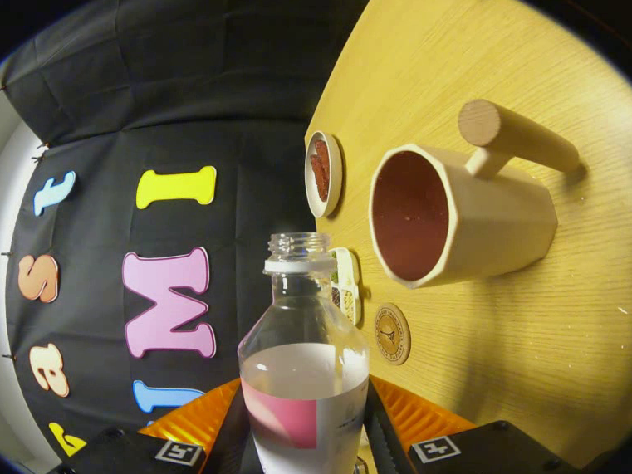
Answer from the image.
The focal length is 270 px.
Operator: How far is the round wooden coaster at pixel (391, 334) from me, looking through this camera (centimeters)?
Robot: About 31.2 centimeters.
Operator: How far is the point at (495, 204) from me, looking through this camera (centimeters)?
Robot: About 10.8 centimeters.
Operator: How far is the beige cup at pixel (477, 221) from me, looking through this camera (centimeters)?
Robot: About 10.3 centimeters.
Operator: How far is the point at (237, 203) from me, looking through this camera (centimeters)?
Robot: About 83.9 centimeters.
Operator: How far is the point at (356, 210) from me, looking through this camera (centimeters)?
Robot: About 44.4 centimeters.
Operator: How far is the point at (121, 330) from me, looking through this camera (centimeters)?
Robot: About 62.0 centimeters.
